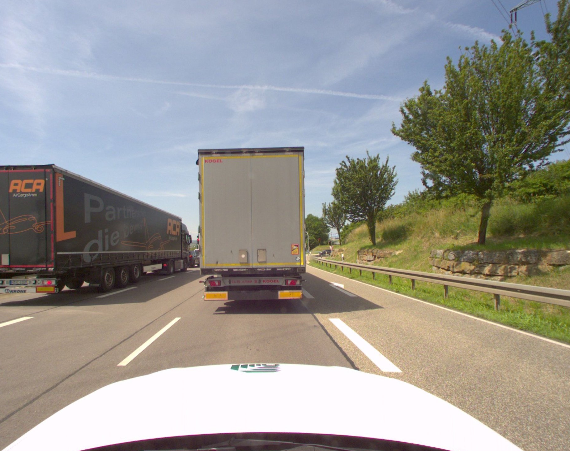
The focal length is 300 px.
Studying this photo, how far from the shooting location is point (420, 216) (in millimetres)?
22173

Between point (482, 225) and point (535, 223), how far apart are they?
2222mm

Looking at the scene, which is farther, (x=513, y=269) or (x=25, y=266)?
(x=513, y=269)

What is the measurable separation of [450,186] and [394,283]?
434 centimetres

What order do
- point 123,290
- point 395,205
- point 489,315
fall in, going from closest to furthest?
point 489,315, point 123,290, point 395,205

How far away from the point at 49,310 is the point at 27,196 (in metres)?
3.23

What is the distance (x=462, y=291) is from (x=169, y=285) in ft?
37.9

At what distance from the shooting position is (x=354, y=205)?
2345 cm

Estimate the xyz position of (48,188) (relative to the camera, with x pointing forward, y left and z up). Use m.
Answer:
(7.53, 6.41, 0.99)

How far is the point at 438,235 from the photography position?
19040 mm

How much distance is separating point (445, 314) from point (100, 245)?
35.4ft

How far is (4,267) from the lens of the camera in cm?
748

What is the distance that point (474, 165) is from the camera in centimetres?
1176

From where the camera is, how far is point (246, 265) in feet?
23.2

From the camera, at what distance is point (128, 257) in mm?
12340

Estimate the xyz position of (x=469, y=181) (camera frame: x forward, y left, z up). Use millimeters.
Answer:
(10859, -5983, 1367)

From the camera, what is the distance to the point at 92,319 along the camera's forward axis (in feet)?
20.6

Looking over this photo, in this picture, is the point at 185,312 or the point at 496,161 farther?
the point at 496,161

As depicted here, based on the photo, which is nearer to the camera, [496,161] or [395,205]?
[496,161]

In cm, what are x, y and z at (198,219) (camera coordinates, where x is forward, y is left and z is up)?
(698, 209, 13)

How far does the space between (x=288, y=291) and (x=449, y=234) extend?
14.3 m

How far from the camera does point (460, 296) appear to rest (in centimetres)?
1056

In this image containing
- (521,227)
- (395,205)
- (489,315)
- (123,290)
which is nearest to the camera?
(489,315)
